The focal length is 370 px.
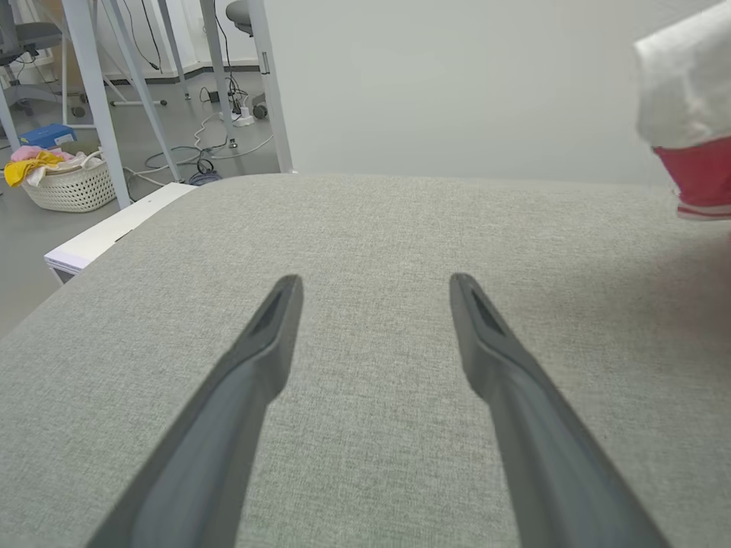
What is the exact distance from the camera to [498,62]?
0.535 metres

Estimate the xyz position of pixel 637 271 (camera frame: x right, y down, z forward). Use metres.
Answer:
(0.192, -0.002, 0.261)

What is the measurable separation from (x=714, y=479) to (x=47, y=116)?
2.930 meters

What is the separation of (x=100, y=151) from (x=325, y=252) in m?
1.218

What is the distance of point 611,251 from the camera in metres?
0.279

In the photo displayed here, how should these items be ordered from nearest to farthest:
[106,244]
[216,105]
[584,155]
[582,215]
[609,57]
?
[582,215] → [609,57] → [584,155] → [106,244] → [216,105]

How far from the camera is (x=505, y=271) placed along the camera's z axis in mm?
269

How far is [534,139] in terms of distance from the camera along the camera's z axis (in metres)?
0.593

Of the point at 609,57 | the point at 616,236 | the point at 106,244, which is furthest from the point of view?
the point at 106,244

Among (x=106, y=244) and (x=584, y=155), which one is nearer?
(x=584, y=155)

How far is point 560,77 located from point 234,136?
1405 mm

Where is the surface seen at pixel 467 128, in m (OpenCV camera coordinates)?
(0.170, -0.241, 0.606)

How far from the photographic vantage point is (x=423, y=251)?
0.292 metres

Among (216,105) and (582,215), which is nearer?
(582,215)

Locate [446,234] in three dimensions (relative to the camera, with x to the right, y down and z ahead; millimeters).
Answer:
(68, -33, 310)

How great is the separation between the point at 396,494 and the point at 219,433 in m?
0.133

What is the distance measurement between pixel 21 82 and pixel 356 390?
3041 millimetres

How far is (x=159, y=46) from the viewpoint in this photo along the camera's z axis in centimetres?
224.6

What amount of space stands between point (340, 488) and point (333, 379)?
2.21 inches

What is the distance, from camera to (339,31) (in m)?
0.556

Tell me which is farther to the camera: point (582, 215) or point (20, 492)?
point (582, 215)

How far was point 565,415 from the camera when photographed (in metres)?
0.065

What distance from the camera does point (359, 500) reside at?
0.167 m
